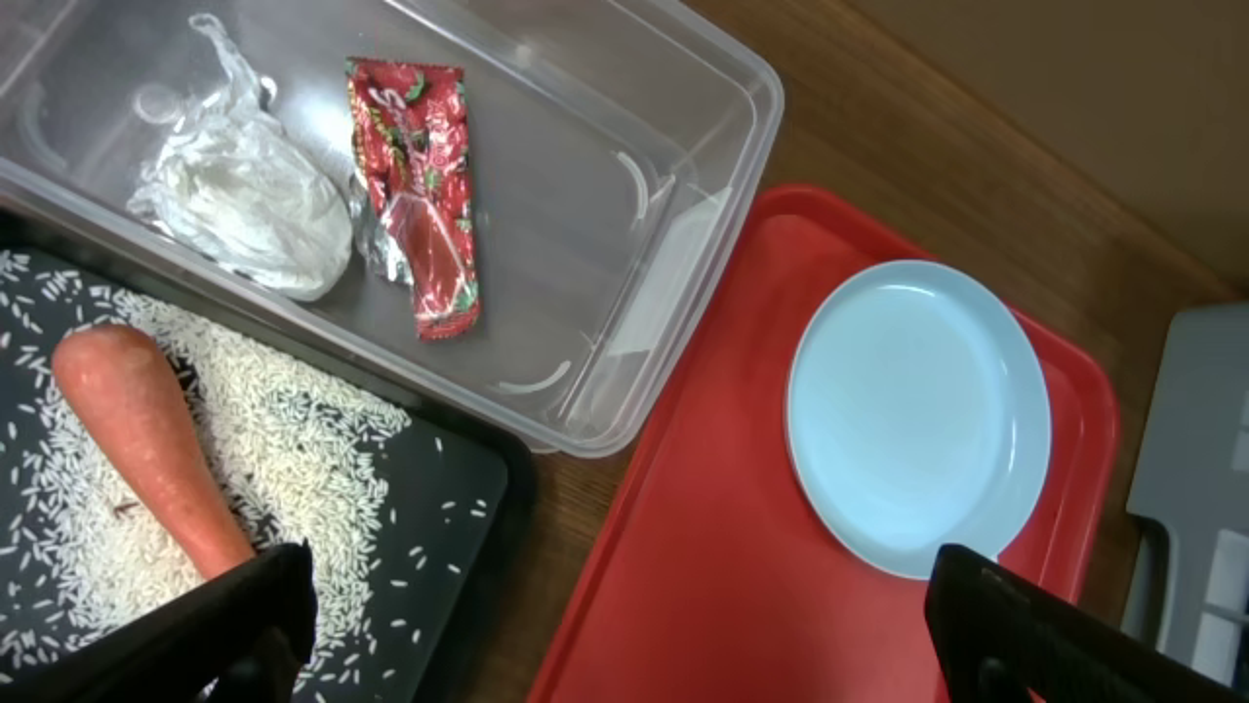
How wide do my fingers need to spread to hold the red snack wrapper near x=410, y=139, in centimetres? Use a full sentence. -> The estimated width of the red snack wrapper near x=410, y=139 is 4.7 cm.
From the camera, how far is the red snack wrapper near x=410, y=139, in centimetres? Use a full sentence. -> The distance between the lens and the red snack wrapper near x=410, y=139 is 31.1 cm.
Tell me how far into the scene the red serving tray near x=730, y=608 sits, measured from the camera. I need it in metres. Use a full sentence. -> The camera sees the red serving tray near x=730, y=608 at a depth of 0.343 m.
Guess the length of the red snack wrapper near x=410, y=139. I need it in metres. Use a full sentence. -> Taking its longest dimension, the red snack wrapper near x=410, y=139 measures about 0.136 m.
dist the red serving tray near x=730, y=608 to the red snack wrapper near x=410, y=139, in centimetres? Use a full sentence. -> The red serving tray near x=730, y=608 and the red snack wrapper near x=410, y=139 sit about 29.5 cm from each other.
